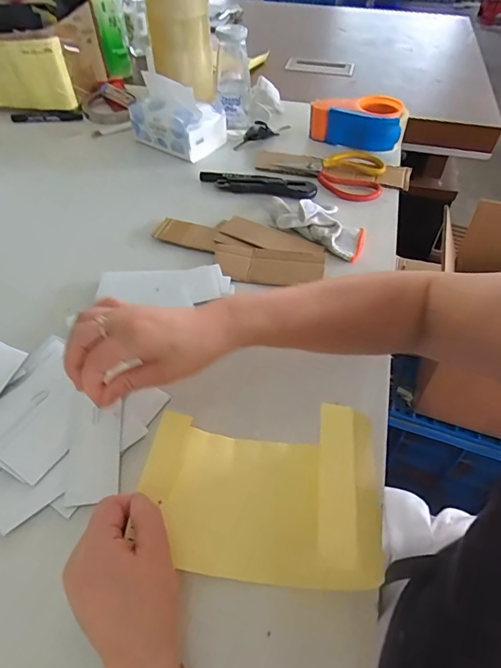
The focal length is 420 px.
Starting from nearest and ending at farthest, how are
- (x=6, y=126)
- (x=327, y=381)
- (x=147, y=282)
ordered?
(x=327, y=381), (x=147, y=282), (x=6, y=126)

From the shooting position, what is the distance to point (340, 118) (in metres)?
0.704

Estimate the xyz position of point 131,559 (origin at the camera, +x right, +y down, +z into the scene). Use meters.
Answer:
(-0.076, 0.145, 0.270)

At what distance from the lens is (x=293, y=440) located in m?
0.419

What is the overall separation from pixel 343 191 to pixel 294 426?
1.293ft

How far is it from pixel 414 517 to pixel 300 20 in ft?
4.259

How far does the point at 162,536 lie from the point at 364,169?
1.978 ft

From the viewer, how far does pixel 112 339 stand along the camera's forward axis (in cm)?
31.6

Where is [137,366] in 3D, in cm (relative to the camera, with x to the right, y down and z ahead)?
(-8.8, 2.5, 32.8)

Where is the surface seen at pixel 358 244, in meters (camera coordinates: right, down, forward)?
(0.144, -0.119, 0.562)

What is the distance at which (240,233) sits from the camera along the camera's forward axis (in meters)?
0.568

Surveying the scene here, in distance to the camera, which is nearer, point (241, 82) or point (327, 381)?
point (327, 381)

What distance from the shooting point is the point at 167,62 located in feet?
2.672

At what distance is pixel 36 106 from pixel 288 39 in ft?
2.697

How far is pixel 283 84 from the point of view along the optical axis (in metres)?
0.989

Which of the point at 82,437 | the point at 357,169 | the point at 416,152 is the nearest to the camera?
the point at 82,437

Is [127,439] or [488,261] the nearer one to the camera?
[127,439]

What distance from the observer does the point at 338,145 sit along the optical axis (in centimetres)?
74.3

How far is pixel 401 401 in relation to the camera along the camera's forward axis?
0.856 meters

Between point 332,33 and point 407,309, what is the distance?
1113 millimetres

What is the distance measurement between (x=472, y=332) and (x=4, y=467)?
0.421 meters

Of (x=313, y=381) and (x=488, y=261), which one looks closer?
(x=313, y=381)

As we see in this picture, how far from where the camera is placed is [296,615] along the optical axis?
0.310 metres
